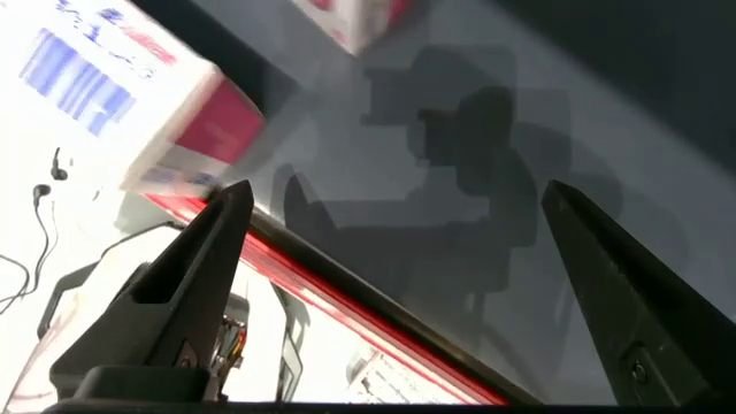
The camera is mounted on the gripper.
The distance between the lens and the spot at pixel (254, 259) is 17 cm.
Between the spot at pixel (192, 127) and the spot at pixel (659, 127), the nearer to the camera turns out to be the spot at pixel (192, 127).
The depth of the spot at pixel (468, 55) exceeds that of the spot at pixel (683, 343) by 10 cm.
